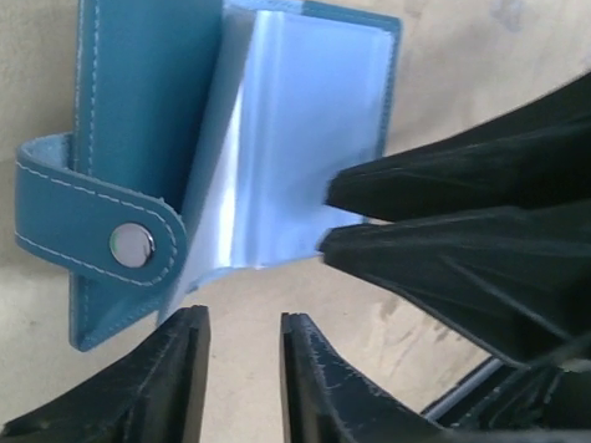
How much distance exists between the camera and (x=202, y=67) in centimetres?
16.9

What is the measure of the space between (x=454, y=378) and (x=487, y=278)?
0.234 meters

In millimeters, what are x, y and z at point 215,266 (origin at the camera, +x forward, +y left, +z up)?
(200, 30, -17)

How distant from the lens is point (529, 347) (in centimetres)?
18.0

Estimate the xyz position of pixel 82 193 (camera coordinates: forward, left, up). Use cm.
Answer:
(11.7, 4.8, 0.6)

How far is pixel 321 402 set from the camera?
0.082 metres

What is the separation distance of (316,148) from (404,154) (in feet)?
0.128

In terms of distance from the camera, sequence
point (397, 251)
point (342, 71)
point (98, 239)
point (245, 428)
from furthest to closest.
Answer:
point (245, 428)
point (342, 71)
point (397, 251)
point (98, 239)

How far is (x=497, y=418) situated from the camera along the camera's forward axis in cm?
43.2

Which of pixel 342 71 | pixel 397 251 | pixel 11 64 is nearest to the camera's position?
pixel 11 64

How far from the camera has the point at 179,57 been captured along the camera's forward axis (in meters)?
0.157

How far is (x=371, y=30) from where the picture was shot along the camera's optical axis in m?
0.213

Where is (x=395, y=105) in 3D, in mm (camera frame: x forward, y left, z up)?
(251, -46, 54)

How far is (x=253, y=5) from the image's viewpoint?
0.600 feet

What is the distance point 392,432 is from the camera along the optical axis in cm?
7.0

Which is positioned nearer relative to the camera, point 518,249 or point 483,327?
point 518,249

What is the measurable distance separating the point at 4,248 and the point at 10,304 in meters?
0.019

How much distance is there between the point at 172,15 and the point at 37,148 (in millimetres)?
54

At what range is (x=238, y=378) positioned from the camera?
0.239 meters

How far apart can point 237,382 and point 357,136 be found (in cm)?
12.1

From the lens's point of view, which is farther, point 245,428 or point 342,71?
point 245,428

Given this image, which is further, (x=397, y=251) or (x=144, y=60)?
(x=397, y=251)

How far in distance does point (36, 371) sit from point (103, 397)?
0.111 meters
